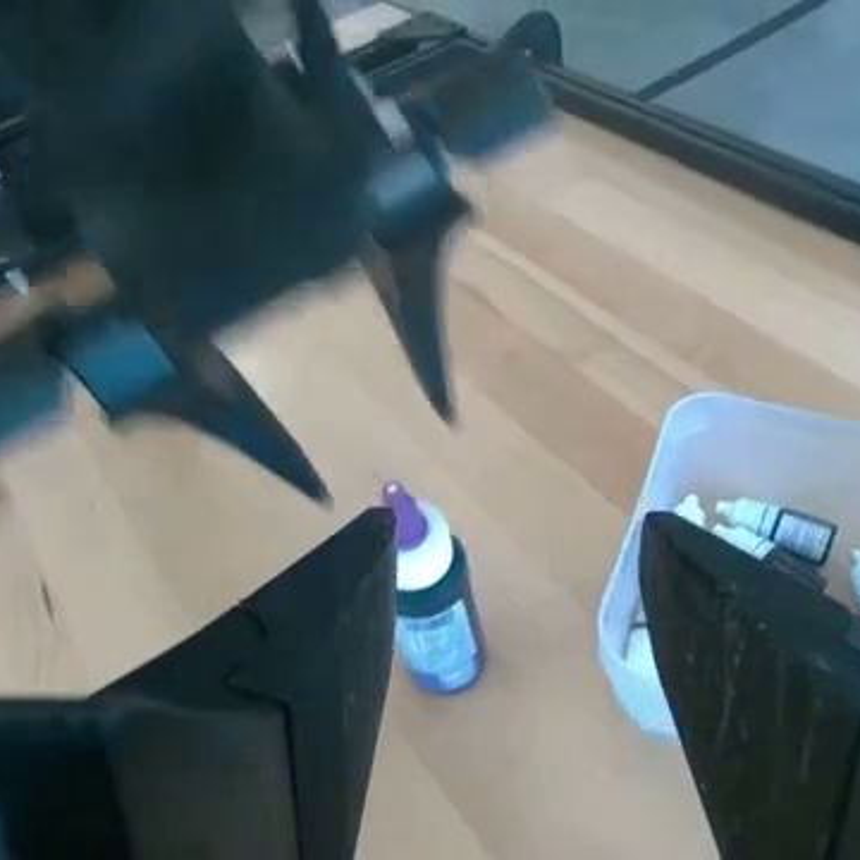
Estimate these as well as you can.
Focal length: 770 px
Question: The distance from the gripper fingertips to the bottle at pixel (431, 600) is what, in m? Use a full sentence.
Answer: The gap between the jaw tips and the bottle at pixel (431, 600) is about 0.154 m.

